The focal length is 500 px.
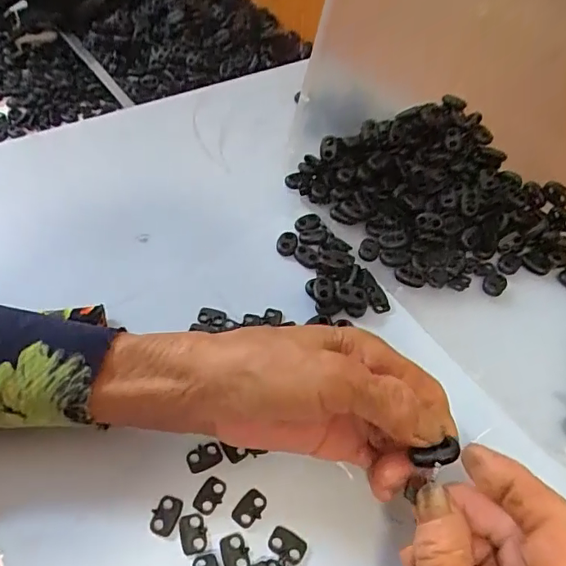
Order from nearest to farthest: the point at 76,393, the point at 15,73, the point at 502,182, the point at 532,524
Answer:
the point at 532,524
the point at 76,393
the point at 502,182
the point at 15,73

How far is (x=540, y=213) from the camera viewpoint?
386mm

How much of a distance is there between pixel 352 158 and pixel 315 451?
0.795 feet

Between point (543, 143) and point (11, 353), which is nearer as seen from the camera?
point (11, 353)

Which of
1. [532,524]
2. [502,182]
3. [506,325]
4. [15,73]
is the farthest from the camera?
[15,73]

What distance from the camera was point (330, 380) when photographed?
213 millimetres

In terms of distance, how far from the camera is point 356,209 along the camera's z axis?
0.380 m

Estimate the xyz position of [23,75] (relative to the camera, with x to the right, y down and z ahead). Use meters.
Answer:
(-0.328, -0.262, 0.630)

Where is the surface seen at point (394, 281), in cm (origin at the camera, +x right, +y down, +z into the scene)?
(7.9, -0.1, 35.2)

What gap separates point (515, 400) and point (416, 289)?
0.307ft

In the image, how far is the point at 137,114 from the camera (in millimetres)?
477

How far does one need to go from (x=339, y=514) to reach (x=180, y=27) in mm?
539

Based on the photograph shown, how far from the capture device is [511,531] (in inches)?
7.91

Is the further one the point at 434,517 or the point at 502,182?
the point at 502,182

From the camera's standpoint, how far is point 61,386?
23.7 centimetres

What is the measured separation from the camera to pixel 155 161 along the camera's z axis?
1.431 ft

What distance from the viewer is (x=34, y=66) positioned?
645mm

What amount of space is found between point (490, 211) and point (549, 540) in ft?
0.875

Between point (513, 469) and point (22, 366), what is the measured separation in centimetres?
22.1

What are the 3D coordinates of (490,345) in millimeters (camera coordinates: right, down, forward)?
(140, 42, 337)

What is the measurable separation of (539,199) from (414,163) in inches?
3.95

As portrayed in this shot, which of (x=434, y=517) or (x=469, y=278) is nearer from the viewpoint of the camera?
(x=434, y=517)

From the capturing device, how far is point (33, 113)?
566 millimetres
